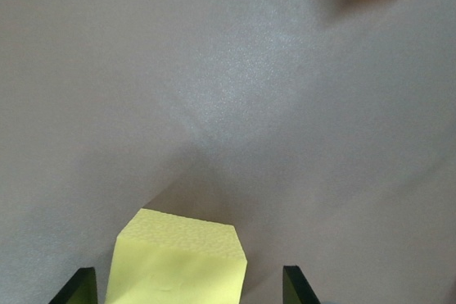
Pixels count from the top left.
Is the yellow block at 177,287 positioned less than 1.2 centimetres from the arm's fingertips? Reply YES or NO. NO
